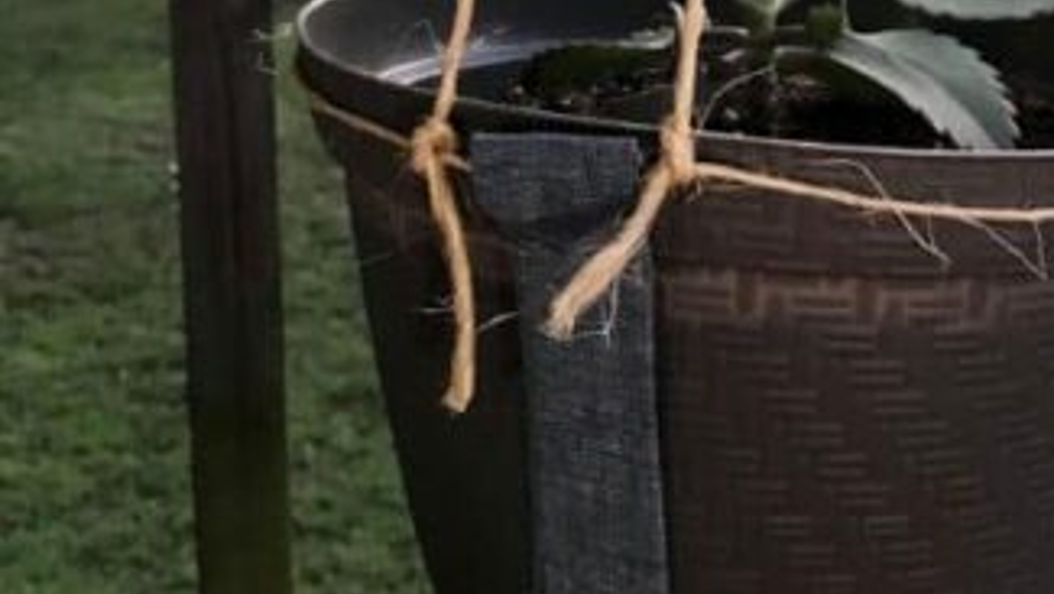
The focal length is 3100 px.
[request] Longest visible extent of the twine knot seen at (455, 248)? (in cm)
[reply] 8.4 centimeters
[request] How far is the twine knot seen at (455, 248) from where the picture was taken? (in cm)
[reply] 89.5 centimeters
